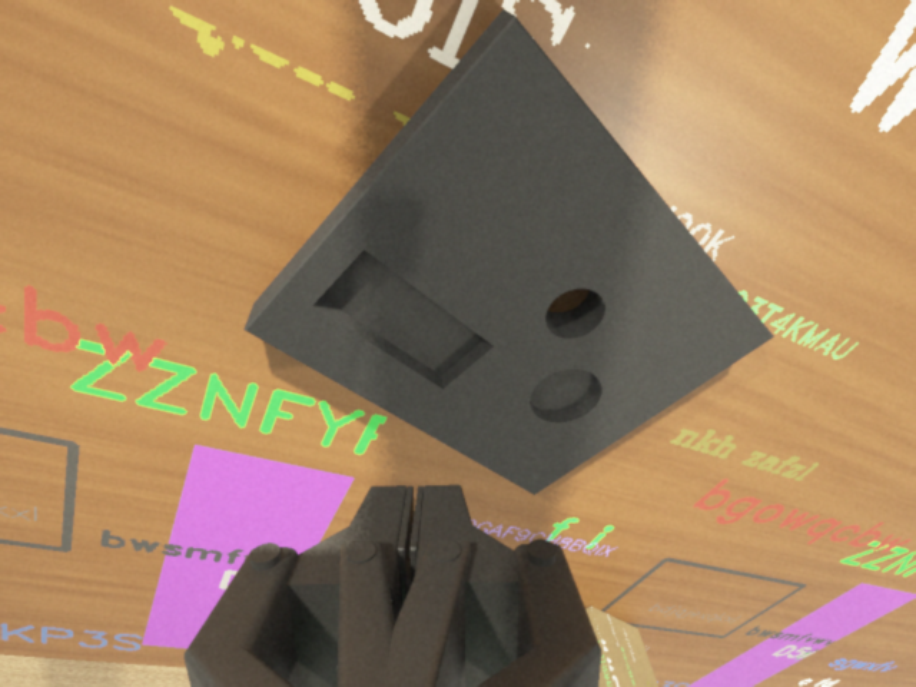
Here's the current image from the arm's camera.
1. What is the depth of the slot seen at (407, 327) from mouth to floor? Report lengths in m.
0.005
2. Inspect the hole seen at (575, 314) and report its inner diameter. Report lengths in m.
0.015
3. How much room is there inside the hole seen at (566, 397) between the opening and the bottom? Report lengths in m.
0.004
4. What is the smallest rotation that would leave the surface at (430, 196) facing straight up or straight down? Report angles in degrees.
0
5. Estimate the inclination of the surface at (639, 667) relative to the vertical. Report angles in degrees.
0
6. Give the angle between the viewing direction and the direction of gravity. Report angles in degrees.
38
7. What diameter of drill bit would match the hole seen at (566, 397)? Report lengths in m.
0.020
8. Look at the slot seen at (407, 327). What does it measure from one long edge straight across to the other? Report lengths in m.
0.019
